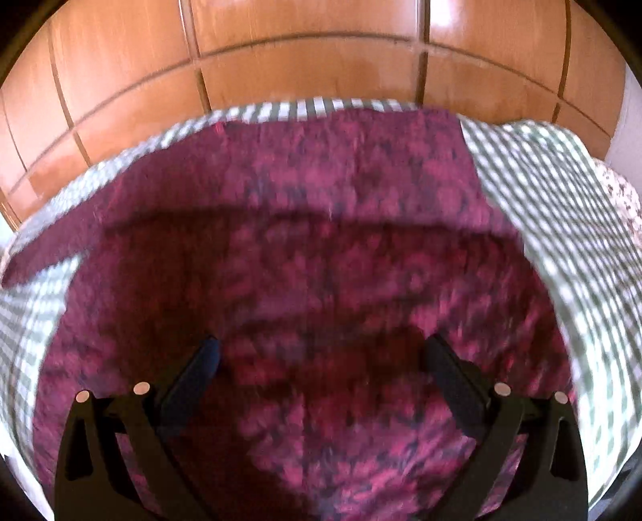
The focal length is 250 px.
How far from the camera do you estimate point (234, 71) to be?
0.30 meters

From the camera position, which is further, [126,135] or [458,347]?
[126,135]

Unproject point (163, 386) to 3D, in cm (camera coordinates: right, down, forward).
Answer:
(-5.2, 4.0, 6.4)

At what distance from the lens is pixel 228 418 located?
86 millimetres

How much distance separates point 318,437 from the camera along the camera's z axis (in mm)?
81

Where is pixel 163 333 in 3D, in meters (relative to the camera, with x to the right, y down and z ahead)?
(-0.081, 0.035, 0.107)

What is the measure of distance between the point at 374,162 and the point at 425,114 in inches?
4.49

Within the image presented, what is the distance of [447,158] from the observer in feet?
0.55

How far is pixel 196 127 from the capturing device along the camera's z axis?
327mm

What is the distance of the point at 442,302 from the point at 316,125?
17.6 centimetres

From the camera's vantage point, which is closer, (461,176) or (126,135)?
(461,176)

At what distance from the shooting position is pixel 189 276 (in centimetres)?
12.6

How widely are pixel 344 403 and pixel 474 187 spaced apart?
0.17 metres

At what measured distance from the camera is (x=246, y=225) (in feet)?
0.48

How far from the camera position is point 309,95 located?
0.35 metres

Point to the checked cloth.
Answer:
[562,200]

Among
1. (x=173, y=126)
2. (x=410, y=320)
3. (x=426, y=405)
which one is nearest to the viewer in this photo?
(x=426, y=405)
